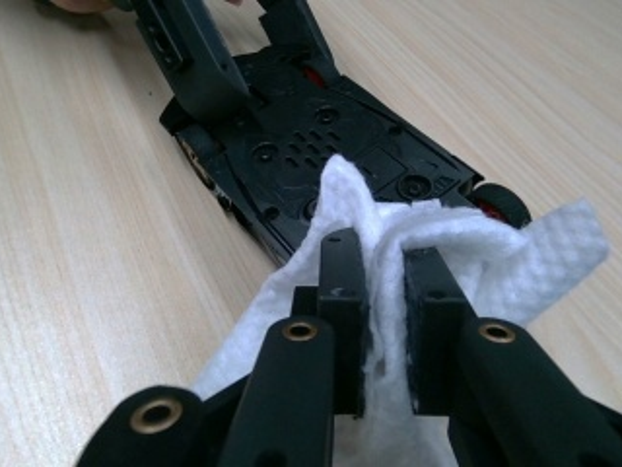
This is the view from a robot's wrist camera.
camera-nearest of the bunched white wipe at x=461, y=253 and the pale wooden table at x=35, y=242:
the bunched white wipe
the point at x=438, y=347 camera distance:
0.072 metres
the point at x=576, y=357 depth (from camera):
0.147 metres
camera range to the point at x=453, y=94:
0.238 metres
